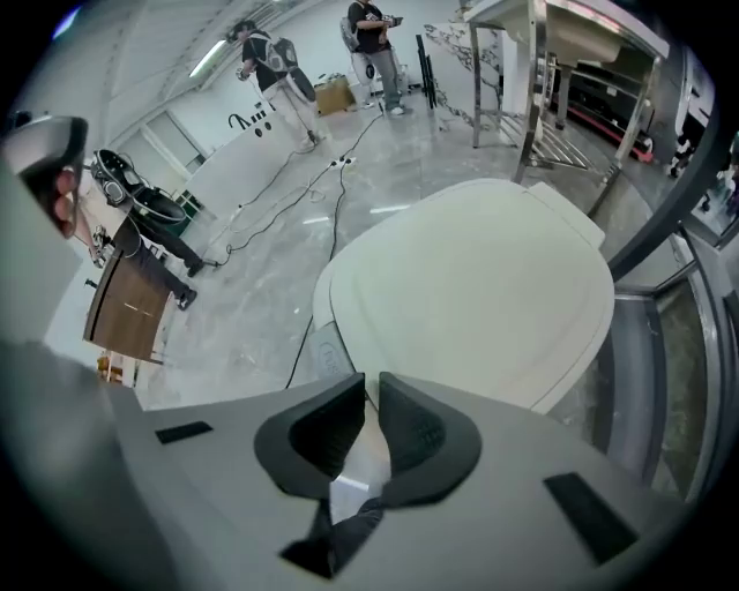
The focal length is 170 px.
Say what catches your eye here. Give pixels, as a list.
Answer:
- cream trash bin lid (473, 294)

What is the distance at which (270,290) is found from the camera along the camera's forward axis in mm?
763

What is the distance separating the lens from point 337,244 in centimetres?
75.7

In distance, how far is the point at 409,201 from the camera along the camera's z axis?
2.465 feet

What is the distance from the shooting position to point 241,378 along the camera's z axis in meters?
0.608

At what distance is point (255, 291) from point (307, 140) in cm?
190.9

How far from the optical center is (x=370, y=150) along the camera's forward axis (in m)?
1.125

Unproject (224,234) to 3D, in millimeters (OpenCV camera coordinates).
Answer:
(-1298, -497, 1286)

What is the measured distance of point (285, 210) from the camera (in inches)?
41.48

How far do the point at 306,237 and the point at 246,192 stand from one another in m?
1.143

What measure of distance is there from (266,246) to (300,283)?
17.45 inches

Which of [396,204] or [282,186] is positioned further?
[282,186]

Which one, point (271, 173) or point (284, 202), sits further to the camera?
point (271, 173)

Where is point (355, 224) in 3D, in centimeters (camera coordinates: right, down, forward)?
(-6.2, -30.2, 77.9)

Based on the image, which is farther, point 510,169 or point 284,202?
point 284,202

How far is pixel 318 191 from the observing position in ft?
3.392

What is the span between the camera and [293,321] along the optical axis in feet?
2.132

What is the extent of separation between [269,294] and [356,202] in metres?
0.627
